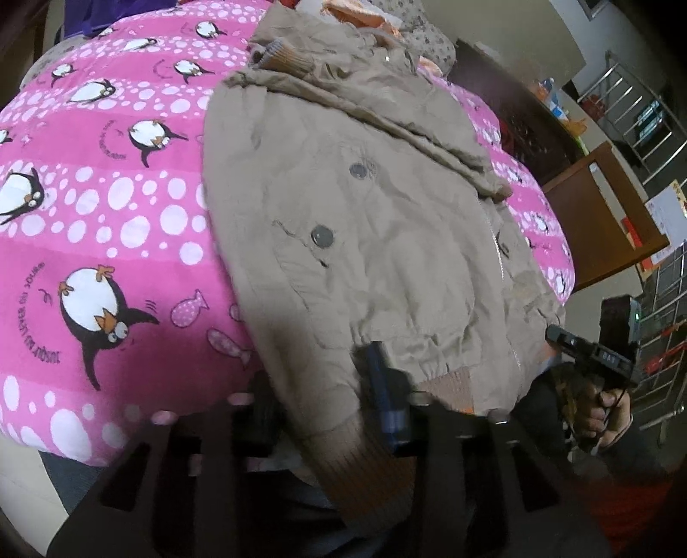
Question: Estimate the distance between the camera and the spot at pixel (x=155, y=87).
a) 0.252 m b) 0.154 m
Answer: b) 0.154 m

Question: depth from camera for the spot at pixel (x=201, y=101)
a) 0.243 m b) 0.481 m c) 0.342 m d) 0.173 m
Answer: d) 0.173 m

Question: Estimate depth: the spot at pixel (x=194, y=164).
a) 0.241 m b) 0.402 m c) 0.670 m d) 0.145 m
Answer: d) 0.145 m

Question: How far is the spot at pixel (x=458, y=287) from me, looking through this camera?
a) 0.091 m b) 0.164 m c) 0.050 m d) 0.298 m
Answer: b) 0.164 m

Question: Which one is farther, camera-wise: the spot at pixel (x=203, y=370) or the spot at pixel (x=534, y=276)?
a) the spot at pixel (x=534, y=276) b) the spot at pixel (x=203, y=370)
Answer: a) the spot at pixel (x=534, y=276)

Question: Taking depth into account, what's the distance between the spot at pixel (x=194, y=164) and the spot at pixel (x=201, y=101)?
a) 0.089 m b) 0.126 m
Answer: a) 0.089 m

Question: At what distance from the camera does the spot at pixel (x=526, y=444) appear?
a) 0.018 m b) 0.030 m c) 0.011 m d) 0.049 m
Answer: d) 0.049 m

